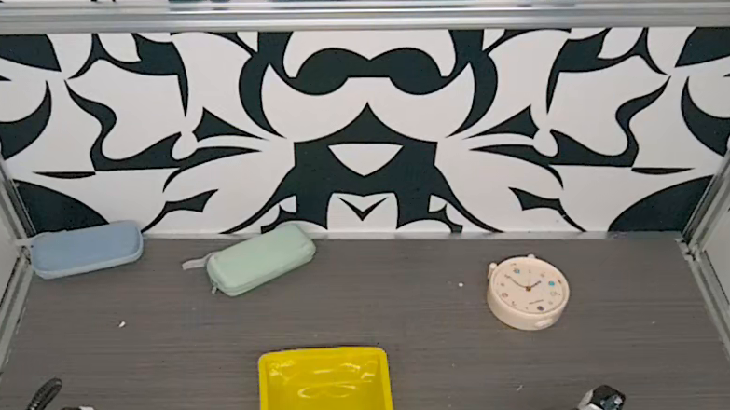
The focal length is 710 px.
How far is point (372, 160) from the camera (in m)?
1.161
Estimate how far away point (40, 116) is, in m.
1.093
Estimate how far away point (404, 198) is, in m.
1.238
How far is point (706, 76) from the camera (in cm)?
104.9
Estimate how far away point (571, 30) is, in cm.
99.9
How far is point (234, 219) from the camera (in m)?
1.251
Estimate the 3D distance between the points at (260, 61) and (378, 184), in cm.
29.2
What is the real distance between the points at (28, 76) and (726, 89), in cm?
103.4
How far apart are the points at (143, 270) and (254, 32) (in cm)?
43.3
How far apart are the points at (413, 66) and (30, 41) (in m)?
0.549
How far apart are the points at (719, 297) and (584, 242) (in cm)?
24.2
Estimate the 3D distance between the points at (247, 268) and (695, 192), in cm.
78.4
